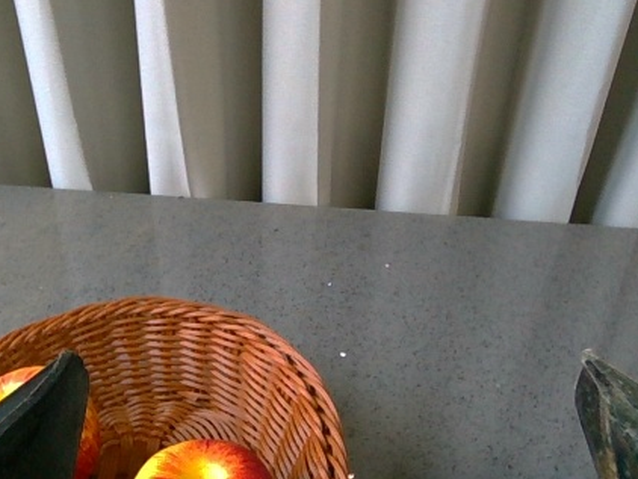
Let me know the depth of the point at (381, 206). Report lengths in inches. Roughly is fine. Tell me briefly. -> The point at (381, 206) is at a depth of 28 inches.
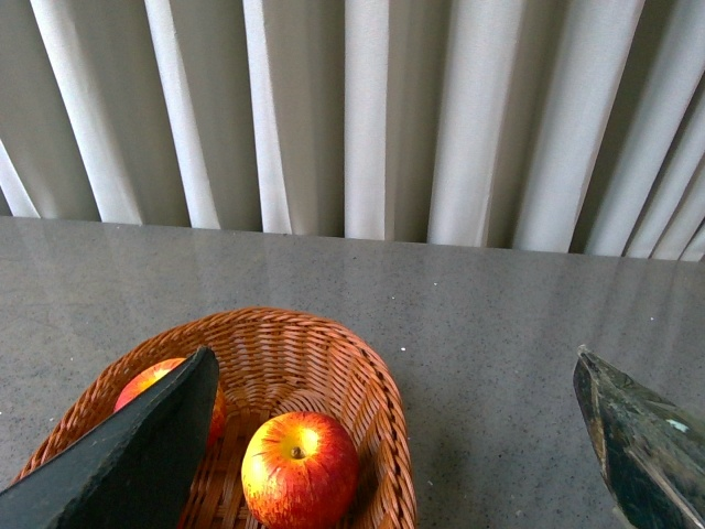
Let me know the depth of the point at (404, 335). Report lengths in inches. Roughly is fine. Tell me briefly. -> The point at (404, 335) is at a depth of 19 inches.
